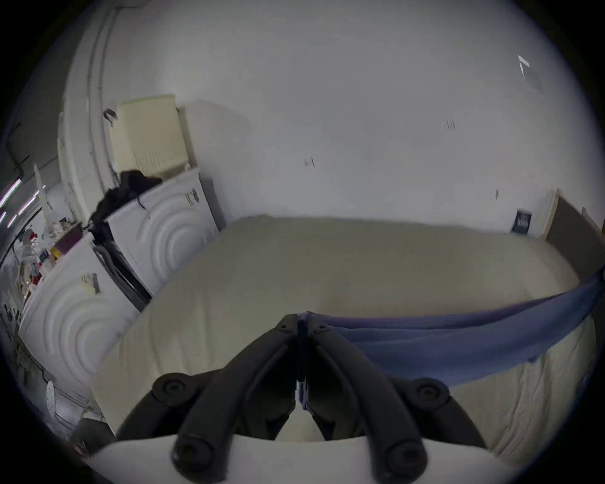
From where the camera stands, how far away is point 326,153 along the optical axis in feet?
2.41

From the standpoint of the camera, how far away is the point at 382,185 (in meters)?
0.74

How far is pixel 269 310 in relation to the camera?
0.45 m

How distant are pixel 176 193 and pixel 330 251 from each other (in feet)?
2.57

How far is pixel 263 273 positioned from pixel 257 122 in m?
0.71

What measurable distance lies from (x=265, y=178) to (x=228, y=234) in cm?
35.1

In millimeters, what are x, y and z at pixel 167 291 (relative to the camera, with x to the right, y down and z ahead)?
(-515, 187, 538)

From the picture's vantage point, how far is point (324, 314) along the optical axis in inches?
16.52

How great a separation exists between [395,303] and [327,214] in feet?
1.96

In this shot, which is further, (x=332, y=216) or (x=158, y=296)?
(x=332, y=216)

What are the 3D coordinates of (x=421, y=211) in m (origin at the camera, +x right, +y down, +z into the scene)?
(0.574, -0.151, 0.735)

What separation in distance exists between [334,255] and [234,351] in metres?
0.43

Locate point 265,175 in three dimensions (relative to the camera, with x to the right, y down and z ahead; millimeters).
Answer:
(-195, -356, 883)

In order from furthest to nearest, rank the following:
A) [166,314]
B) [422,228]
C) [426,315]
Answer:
1. [422,228]
2. [166,314]
3. [426,315]

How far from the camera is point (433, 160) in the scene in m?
0.59

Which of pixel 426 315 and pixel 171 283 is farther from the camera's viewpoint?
pixel 171 283

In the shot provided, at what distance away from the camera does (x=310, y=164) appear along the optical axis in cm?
78.5

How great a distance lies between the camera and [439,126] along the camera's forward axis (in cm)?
49.5

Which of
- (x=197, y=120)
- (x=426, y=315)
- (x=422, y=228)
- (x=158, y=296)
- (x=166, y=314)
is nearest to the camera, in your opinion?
(x=426, y=315)

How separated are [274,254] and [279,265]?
0.239ft

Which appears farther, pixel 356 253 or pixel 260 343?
pixel 356 253

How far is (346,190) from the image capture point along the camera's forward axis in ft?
2.65

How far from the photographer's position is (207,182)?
102.0 centimetres
